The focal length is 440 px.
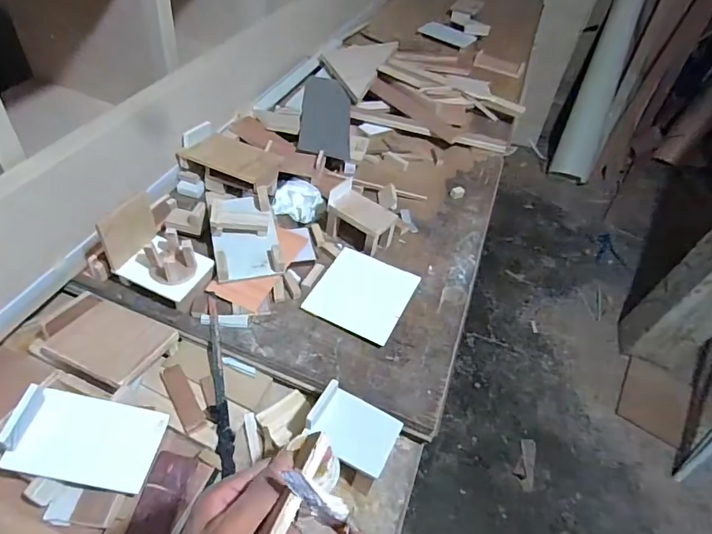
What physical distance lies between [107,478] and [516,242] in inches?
82.43

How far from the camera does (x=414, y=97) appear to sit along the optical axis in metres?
1.254

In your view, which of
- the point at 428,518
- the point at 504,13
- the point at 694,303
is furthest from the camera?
the point at 504,13

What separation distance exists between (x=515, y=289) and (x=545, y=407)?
60.2cm

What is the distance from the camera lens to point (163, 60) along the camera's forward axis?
91.9cm

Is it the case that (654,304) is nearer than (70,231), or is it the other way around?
(70,231)

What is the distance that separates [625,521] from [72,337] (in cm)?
173.8

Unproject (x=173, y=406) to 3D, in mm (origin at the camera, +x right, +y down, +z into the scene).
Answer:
(-275, 210, 639)

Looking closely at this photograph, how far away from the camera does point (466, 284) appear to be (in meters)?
0.870

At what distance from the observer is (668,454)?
1.627 meters

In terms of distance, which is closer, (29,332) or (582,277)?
(29,332)

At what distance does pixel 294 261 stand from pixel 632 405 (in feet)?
5.217

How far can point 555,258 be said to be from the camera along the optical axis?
230.1 centimetres

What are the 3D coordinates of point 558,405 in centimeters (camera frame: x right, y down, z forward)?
(77.0, 53.4, 172.3)

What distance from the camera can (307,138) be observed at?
40.75 inches

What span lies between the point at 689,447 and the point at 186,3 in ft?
7.090

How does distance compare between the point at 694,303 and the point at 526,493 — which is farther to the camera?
the point at 694,303

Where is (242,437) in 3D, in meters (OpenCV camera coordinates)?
(-0.168, 0.252, 0.632)

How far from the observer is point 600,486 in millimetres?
1540

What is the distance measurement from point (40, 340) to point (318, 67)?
3.234 ft

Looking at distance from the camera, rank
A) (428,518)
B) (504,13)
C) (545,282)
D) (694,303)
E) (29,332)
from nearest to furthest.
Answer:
1. (29,332)
2. (428,518)
3. (694,303)
4. (504,13)
5. (545,282)

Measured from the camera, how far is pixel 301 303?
0.765 meters

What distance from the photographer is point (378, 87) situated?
4.109 ft
